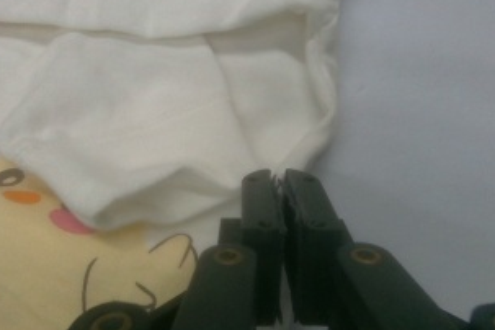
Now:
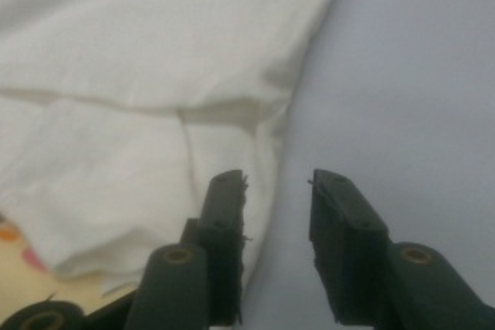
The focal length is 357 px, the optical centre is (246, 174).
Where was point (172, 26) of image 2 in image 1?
out of view
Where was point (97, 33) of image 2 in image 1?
out of view
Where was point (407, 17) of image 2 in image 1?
out of view
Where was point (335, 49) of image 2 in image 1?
out of view
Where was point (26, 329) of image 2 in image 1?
on the gripper
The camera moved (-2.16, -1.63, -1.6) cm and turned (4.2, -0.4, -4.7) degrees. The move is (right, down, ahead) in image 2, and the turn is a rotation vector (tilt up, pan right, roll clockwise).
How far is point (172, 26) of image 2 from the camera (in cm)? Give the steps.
Same point in image 1: out of view, so can't triangulate
Estimated depth: about 18.2 cm
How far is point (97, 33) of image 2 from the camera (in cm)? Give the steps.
Same point in image 1: out of view, so can't triangulate
Estimated depth: about 18.6 cm
